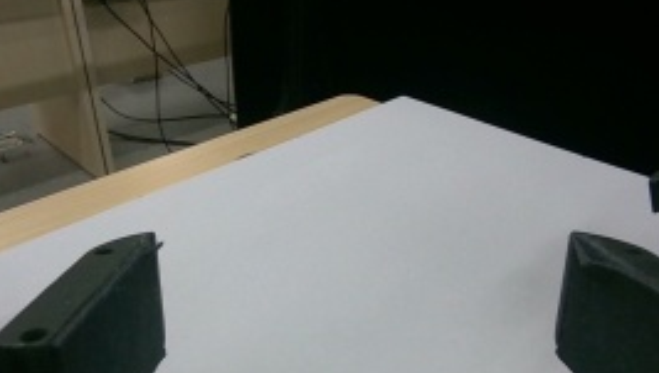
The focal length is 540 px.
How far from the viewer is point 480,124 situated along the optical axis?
26.27 inches

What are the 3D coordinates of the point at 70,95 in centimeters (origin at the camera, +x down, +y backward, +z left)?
(-27.3, -161.2, 78.0)

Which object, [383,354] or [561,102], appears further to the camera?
[561,102]

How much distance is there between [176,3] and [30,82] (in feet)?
1.612

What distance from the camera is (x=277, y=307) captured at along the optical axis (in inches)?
14.66

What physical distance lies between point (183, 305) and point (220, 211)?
0.407 feet

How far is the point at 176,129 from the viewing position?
2.048 meters

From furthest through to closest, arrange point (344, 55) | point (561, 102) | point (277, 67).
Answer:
point (277, 67) → point (344, 55) → point (561, 102)

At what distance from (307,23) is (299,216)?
109.1 centimetres

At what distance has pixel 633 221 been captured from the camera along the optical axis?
48.8cm

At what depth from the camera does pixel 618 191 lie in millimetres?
531

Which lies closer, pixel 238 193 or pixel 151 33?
pixel 238 193

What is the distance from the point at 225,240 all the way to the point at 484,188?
0.258m

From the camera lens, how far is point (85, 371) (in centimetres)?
6.9

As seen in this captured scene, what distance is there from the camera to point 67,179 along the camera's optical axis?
1.817 metres

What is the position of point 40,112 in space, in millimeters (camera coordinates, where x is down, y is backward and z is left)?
(-267, -1936, 1048)

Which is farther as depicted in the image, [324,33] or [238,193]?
[324,33]

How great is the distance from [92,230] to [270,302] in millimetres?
176

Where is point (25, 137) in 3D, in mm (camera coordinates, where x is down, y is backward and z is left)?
(-190, -2052, 1173)

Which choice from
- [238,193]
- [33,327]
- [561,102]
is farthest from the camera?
[561,102]

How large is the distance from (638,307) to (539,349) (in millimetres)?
298

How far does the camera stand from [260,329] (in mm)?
352

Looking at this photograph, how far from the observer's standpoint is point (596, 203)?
51.2 centimetres
